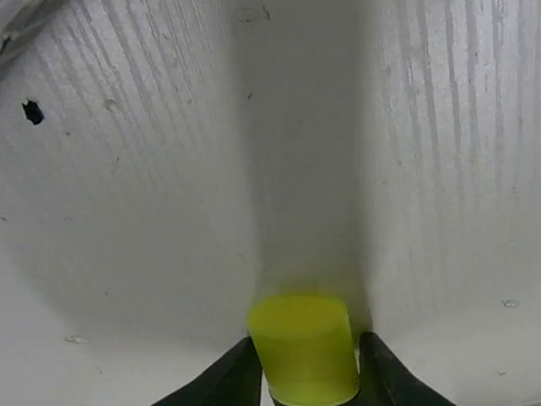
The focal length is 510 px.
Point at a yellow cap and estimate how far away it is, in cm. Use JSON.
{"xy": [302, 333], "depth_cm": 13.0}
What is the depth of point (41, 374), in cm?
15.6
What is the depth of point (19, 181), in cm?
11.1
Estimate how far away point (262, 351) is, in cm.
13.5
